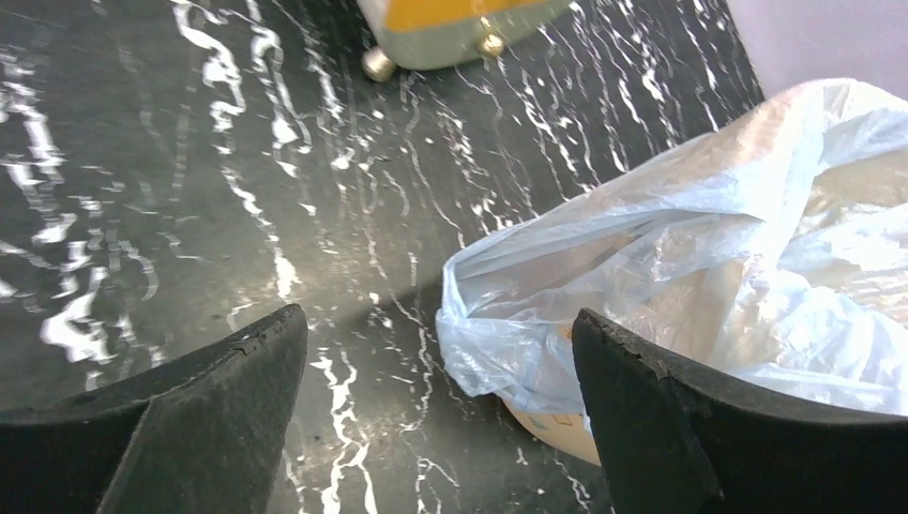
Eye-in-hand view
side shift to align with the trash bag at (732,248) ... right by 108 millimetres
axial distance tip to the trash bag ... 30 millimetres
